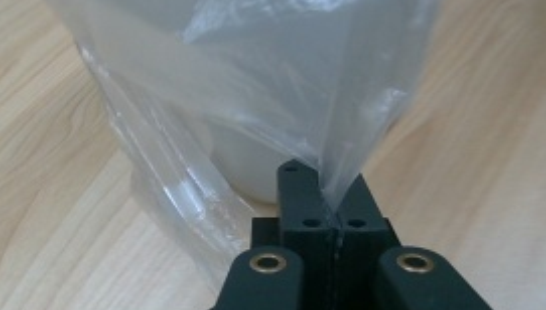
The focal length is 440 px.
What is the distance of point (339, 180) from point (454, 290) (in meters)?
0.06

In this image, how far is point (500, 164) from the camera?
0.19 meters

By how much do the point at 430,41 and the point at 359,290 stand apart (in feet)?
0.63

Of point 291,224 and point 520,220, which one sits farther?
point 520,220

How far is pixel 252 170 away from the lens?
181 millimetres

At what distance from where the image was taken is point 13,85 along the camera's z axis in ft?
0.86

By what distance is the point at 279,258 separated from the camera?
0.259 feet

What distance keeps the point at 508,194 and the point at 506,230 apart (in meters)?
0.02

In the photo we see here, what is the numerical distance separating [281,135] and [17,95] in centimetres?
17.9

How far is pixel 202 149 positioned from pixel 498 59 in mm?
160

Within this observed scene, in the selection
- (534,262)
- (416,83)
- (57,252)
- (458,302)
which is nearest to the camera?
(458,302)

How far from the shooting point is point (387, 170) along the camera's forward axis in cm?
19.6

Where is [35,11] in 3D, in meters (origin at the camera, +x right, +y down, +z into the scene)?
(-0.162, -0.098, 0.307)

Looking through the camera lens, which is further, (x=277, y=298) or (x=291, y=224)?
(x=291, y=224)

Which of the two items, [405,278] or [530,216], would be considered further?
[530,216]

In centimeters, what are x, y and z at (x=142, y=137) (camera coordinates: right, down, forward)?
(-5.9, -0.7, 20.0)

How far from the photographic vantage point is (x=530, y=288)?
15.7 cm

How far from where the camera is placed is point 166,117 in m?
0.19

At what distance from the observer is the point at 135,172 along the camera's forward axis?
207 millimetres

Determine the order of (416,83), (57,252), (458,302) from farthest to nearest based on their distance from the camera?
(416,83) → (57,252) → (458,302)

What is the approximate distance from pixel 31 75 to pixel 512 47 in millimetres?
273

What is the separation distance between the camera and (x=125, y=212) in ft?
0.65

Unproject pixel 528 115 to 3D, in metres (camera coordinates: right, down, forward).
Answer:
(0.121, -0.018, 0.205)
